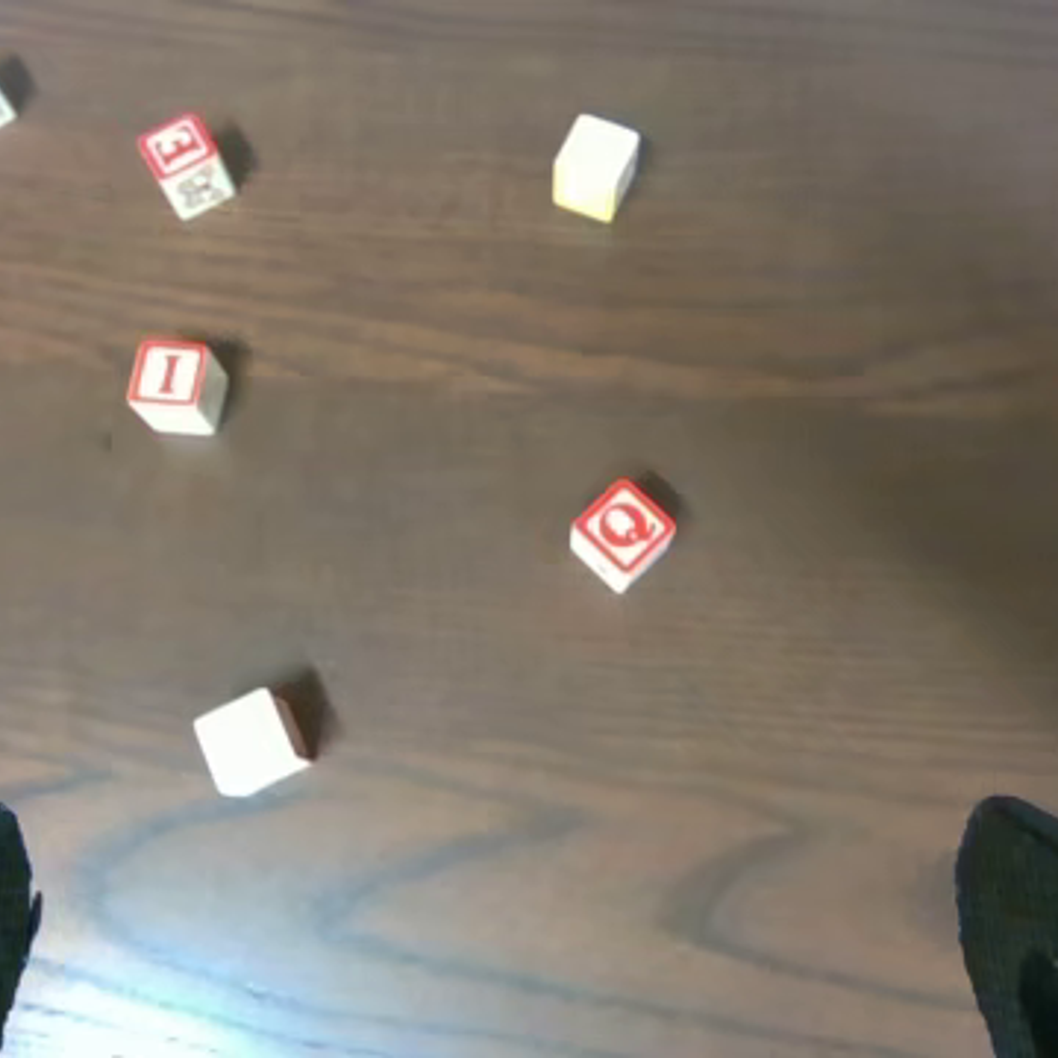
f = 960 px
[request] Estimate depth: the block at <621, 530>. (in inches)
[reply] 14.8 inches from the camera.
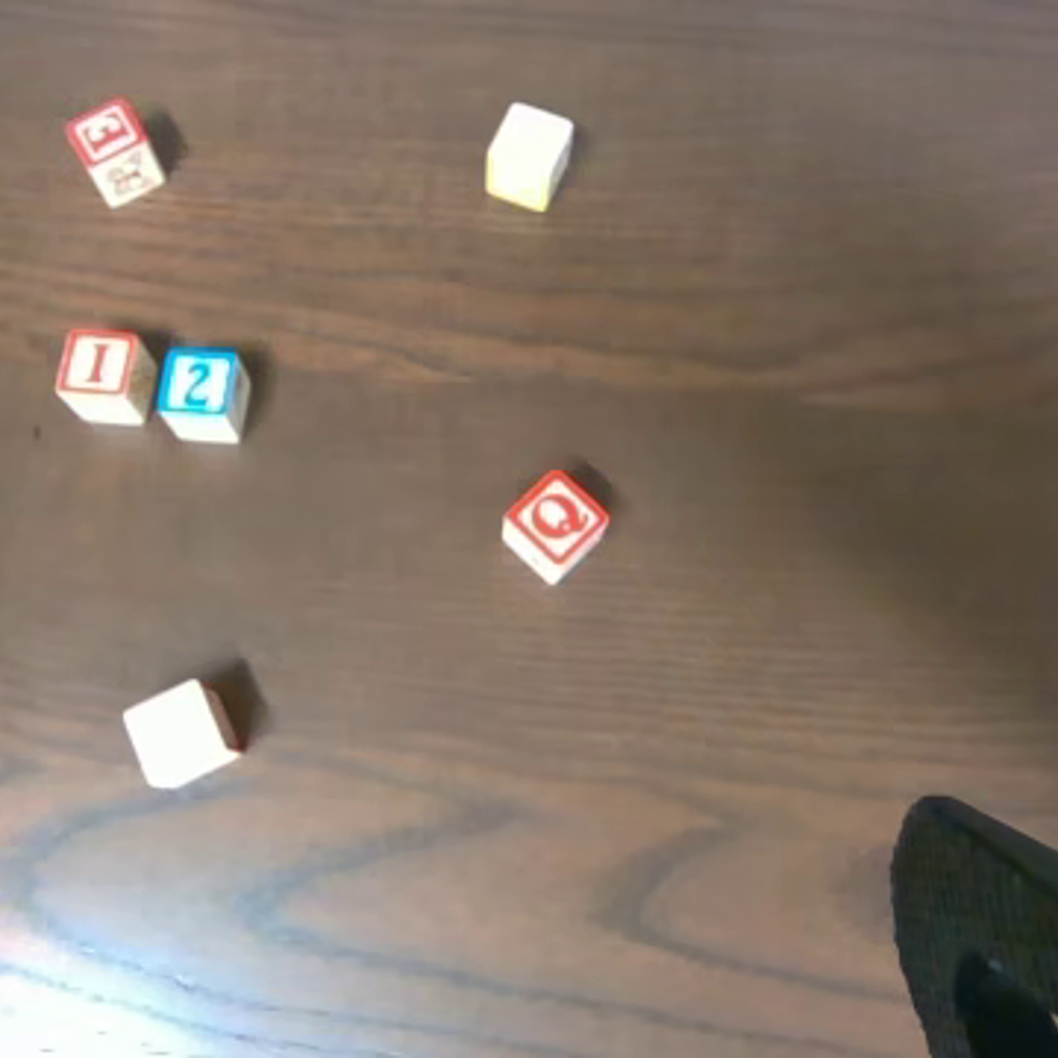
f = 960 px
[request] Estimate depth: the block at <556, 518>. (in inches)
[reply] 14.7 inches from the camera.
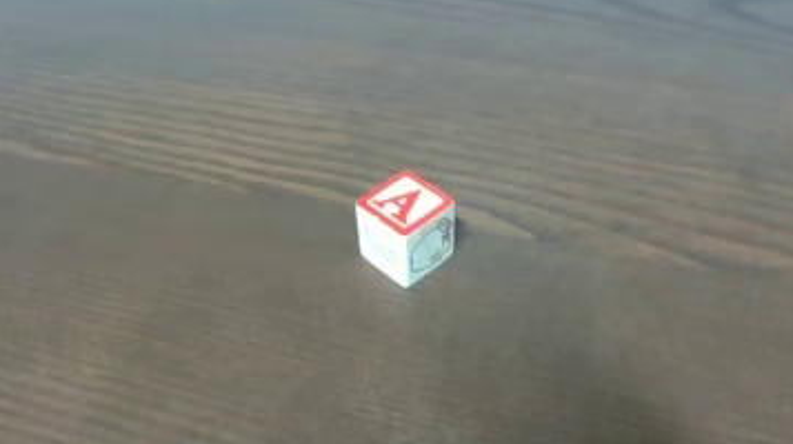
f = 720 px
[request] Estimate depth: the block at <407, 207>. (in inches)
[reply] 11.4 inches from the camera.
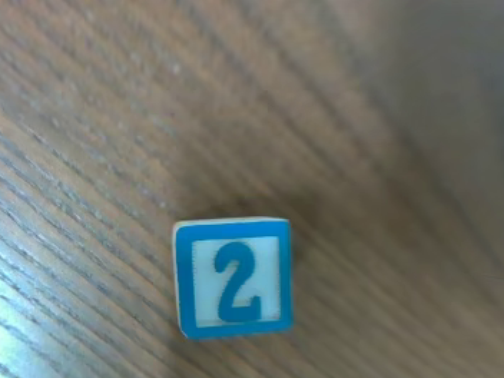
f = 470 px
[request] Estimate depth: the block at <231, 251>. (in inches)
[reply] 4.7 inches from the camera.
